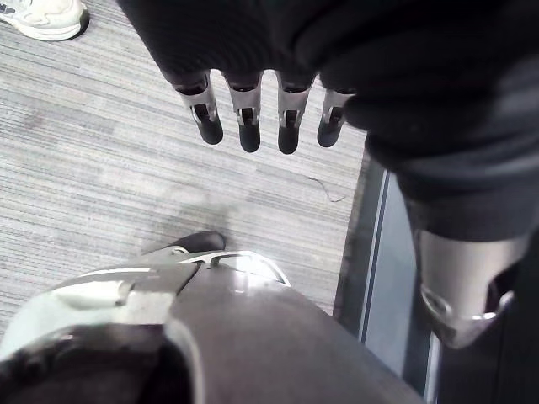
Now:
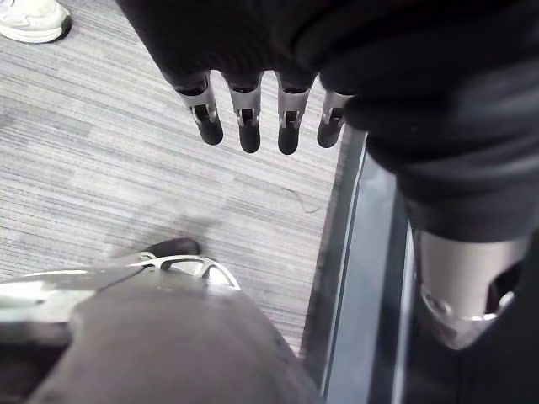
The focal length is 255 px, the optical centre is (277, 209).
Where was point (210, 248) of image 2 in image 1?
[236, 240]
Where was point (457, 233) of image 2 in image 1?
on the gripper
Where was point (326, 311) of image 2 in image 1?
[354, 303]
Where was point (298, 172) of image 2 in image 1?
[322, 160]
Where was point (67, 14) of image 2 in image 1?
[84, 8]
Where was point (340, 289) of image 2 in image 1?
[370, 281]
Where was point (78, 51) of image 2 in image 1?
[97, 46]
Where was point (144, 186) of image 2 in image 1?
[169, 180]
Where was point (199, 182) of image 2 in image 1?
[222, 174]
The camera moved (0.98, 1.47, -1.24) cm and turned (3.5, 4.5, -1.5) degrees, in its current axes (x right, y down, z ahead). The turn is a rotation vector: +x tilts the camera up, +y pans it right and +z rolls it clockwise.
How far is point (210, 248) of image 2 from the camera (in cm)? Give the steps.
In image 1: (236, 240)
Lens distortion: small
Without the rotation = (236, 240) rotated by (-3.5, -4.5, 1.5) degrees = (214, 255)
Parallax in y = 255 - 248 = 7 px, too small to triangulate
Estimated depth ~ 57.4 cm
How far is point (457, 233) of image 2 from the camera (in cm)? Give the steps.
In image 1: it moves with the camera, so can't triangulate
Estimated depth ~ 7.0 cm
